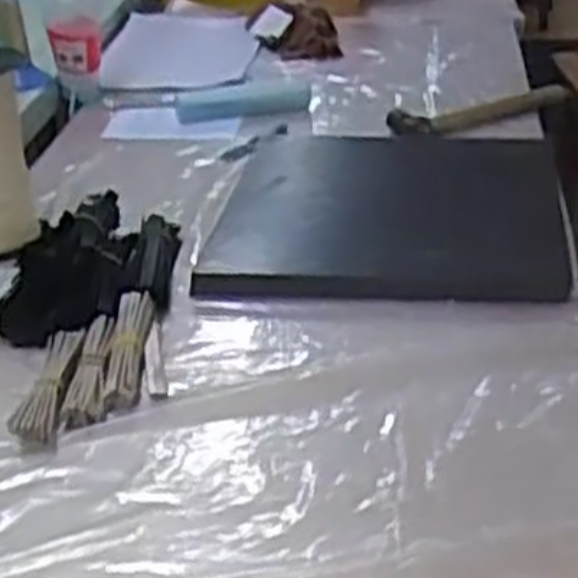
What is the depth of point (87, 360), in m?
0.76
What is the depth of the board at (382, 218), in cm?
100.6
